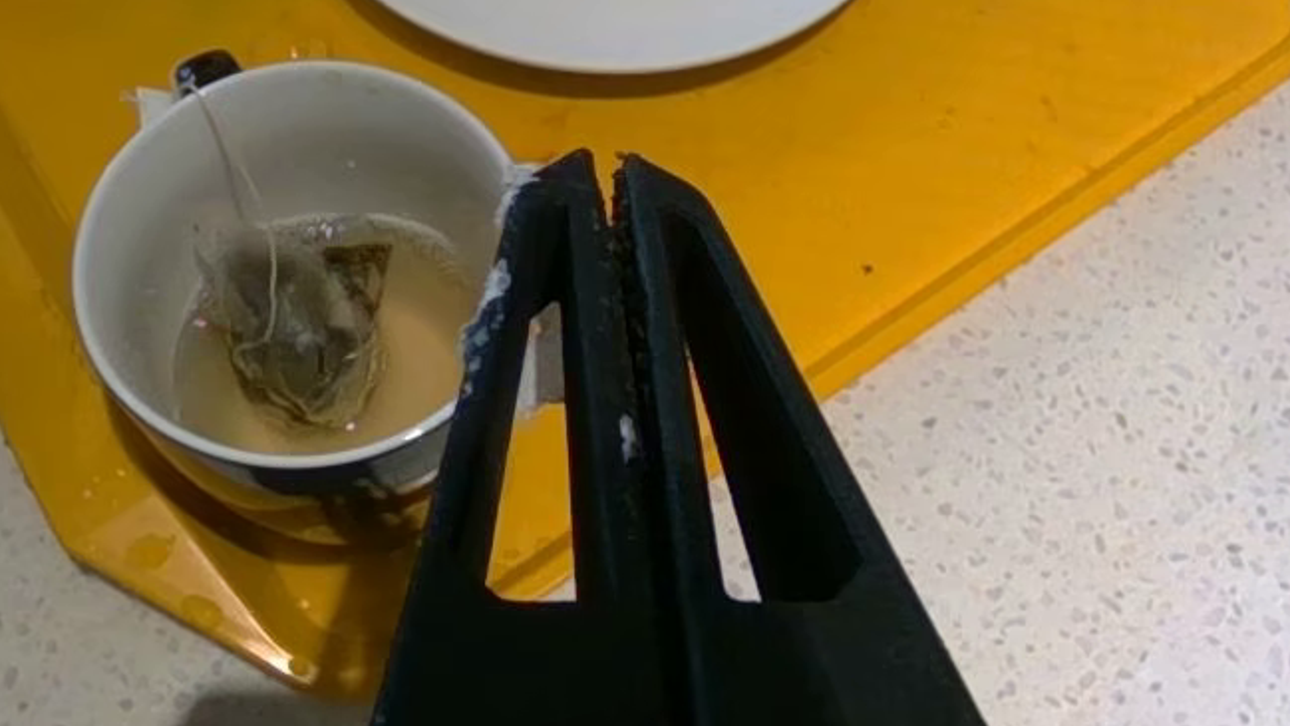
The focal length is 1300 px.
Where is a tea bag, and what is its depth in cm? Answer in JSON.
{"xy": [295, 277], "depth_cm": 30.5}
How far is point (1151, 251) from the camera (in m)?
0.365
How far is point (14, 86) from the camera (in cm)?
39.0
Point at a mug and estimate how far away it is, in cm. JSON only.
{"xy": [356, 142], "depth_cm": 28.7}
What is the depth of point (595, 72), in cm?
37.2
